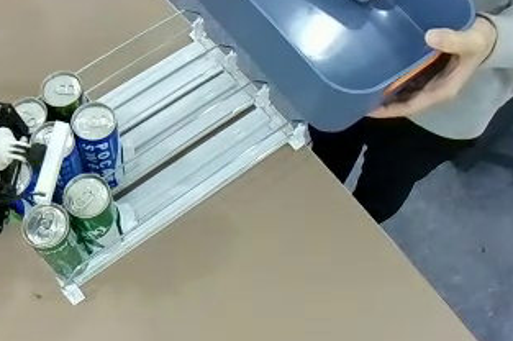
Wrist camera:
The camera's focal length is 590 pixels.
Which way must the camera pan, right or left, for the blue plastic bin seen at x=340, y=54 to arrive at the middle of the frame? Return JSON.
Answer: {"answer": "right"}
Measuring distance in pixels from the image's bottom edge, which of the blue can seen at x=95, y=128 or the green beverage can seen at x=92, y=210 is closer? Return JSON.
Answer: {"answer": "the green beverage can"}
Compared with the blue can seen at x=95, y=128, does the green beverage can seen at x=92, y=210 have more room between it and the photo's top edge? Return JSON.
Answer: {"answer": "yes"}
